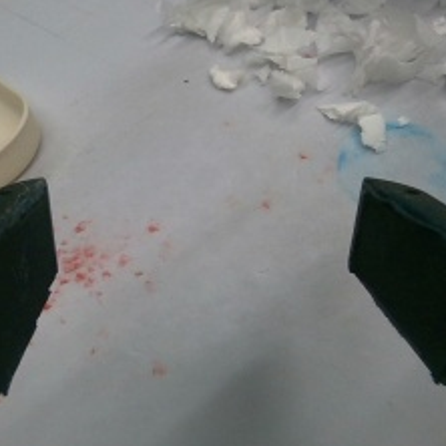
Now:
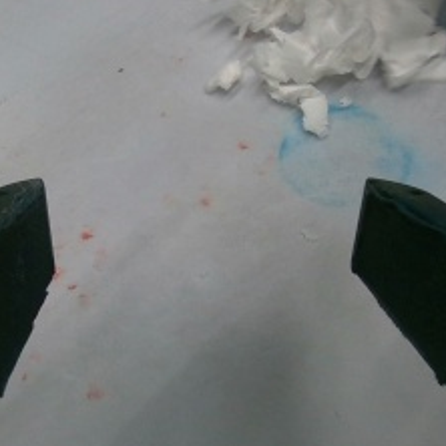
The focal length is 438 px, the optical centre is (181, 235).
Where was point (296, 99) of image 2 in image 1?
[354, 116]
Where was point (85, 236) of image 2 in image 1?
[151, 229]
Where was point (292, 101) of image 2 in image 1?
[350, 118]
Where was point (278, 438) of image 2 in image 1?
[333, 422]
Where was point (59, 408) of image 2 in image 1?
[125, 381]
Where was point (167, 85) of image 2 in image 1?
[230, 97]
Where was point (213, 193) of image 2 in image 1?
[274, 197]
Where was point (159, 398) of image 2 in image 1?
[220, 378]
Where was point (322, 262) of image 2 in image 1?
hidden
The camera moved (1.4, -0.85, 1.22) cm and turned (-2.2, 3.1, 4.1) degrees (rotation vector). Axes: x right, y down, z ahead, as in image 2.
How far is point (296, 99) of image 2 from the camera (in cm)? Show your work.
Same point in image 1: (354, 116)
Lens distortion: small
With the camera's turn undone = (354, 116) rotated by (2.2, -3.1, -4.1) degrees = (320, 89)
Disparity in x = 320 - 296 = 24 px
Pixels from centre = 320 - 181 = 139 px
Depth = (focal length * move right - pixels from centre * move ahead) / disparity = (438 * 1.4 - 139 * 1.22) / 24 = (613.2 - 169.58) / 24 = 443.62 / 24 = 18.5 cm
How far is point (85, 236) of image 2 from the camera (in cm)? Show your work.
Same point in image 1: (151, 229)
Lens distortion: small
With the camera's turn undone = (151, 229) rotated by (2.2, -3.1, -4.1) degrees = (126, 215)
Disparity in x = 126 - 85 = 41 px
Pixels from centre = 126 - 181 = -55 px
Depth = (focal length * move right - pixels from centre * move ahead) / disparity = (438 * 1.4 - (-55) * 1.22) / 41 = (613.2 - (-67.1)) / 41 = 680.3 / 41 = 16.6 cm
